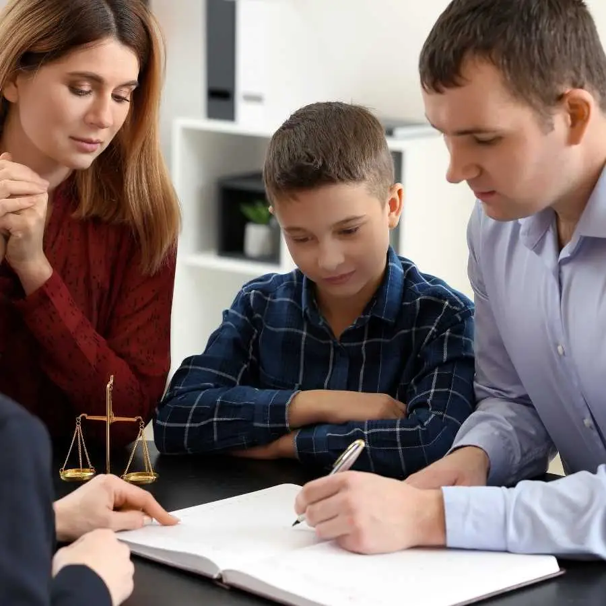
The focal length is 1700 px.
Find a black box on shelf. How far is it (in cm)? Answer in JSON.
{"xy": [240, 216], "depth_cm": 433.7}
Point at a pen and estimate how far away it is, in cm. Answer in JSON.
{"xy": [342, 464], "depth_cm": 185.2}
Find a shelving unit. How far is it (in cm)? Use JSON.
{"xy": [246, 154], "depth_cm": 444.8}
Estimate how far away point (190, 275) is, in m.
4.430
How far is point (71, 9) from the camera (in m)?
2.189
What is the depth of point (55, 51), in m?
2.181
